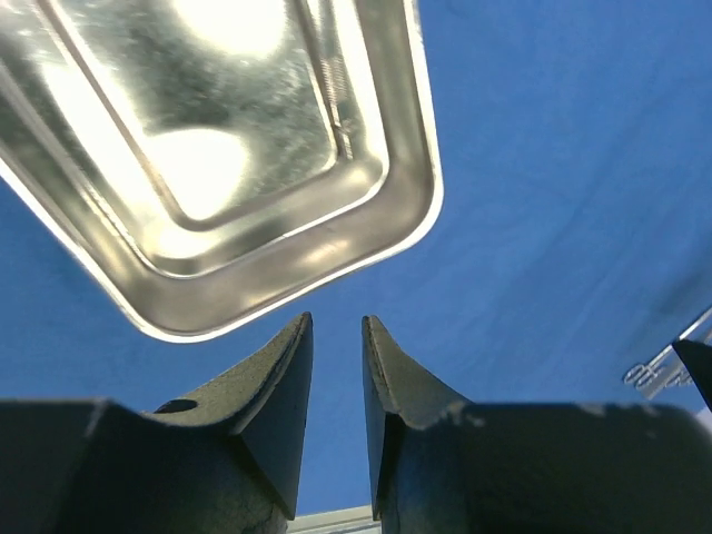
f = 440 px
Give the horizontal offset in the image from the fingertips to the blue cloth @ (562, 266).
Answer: 7.0in right.
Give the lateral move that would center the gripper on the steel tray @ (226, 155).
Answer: 2.3in left.
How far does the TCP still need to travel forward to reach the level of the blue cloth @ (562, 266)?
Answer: ~6.1in.
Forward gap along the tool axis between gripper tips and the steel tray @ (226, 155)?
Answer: ~3.7in.
